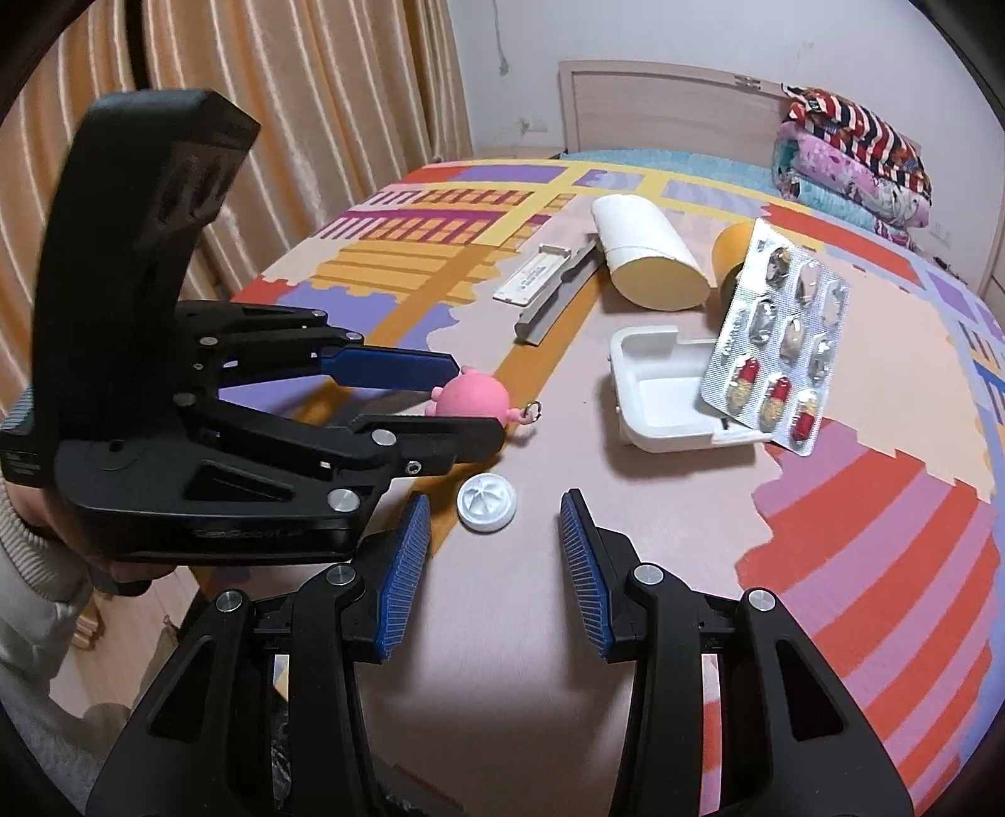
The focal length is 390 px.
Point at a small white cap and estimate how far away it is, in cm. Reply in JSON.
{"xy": [487, 503], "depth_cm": 13.2}
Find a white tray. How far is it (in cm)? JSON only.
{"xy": [660, 396], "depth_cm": 15.2}
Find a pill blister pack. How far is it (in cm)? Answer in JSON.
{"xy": [776, 337], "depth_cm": 13.0}
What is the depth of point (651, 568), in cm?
7.9
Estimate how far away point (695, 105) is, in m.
1.148
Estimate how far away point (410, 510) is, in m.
0.110
